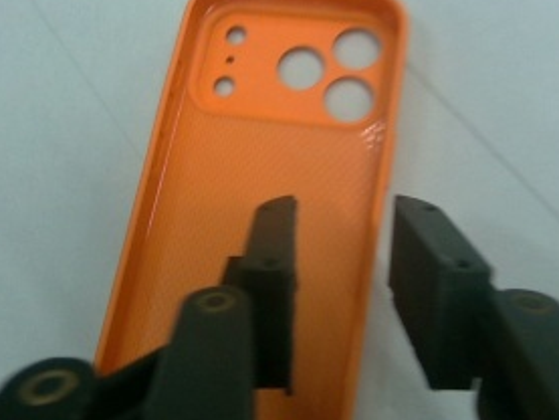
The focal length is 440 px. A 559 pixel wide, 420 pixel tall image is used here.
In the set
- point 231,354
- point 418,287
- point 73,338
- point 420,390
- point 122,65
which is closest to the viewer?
point 231,354

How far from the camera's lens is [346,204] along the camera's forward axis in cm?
14.1

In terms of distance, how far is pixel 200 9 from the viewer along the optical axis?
16.4 cm

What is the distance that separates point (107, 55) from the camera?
171 millimetres

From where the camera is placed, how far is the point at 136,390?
2.69 inches

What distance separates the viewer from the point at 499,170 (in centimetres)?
13.7

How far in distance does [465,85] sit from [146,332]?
0.437 feet

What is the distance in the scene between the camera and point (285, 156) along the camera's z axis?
14.8 cm

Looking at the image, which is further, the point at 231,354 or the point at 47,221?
the point at 47,221

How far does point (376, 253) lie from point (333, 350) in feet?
0.106

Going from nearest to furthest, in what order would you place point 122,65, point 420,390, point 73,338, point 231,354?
point 231,354, point 420,390, point 73,338, point 122,65

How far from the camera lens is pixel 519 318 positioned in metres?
0.065

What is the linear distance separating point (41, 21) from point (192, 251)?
0.382ft

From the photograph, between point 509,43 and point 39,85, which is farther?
point 39,85

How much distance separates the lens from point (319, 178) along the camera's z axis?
0.473 ft

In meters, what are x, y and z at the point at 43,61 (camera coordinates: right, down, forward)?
(-0.091, -0.058, 0.175)

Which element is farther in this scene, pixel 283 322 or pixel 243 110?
pixel 243 110

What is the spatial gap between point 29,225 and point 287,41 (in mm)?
112

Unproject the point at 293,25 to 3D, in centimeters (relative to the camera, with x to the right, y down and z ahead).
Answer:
(0.5, -6.7, 16.0)

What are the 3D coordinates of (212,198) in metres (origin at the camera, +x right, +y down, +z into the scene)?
(-0.022, -0.004, 0.149)

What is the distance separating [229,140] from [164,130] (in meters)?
0.023

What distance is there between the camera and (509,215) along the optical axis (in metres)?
0.133

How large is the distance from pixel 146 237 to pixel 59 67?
7.9 cm
